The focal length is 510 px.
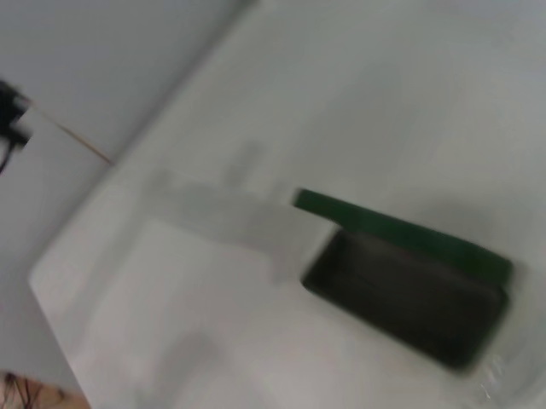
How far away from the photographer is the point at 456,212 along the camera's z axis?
0.417 meters

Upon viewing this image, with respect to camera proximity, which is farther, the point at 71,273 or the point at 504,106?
the point at 71,273

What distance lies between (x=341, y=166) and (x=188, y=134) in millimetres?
336

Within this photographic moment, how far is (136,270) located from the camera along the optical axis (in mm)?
652

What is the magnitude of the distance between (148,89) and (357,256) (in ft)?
1.725

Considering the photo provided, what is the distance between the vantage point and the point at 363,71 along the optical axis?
2.001 feet

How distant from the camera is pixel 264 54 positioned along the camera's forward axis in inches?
31.35

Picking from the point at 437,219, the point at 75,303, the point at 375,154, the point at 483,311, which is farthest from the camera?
the point at 75,303

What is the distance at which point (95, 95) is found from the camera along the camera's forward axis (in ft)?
2.555

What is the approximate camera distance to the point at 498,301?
348 millimetres

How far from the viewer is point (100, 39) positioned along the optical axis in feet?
2.496

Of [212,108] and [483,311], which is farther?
[212,108]

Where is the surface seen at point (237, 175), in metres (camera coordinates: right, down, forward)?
(-0.051, -0.038, 0.642)

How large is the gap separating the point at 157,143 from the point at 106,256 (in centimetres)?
21.1

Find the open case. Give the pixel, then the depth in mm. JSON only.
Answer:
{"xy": [408, 281], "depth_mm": 397}

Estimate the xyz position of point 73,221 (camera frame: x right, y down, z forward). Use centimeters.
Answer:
(-32.9, 2.4, 83.5)

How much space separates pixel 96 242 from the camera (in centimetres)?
75.9

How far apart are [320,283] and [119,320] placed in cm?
28.9
